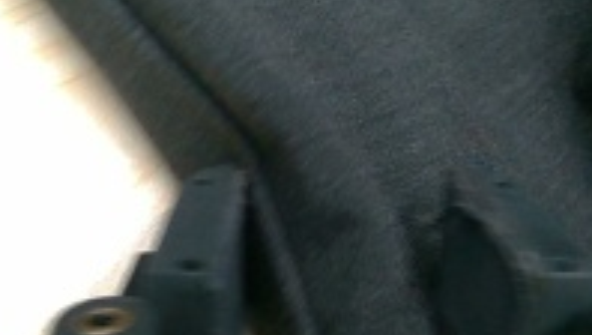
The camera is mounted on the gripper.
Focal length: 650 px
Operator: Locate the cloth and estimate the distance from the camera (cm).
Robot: (581, 55), 15.8 centimetres
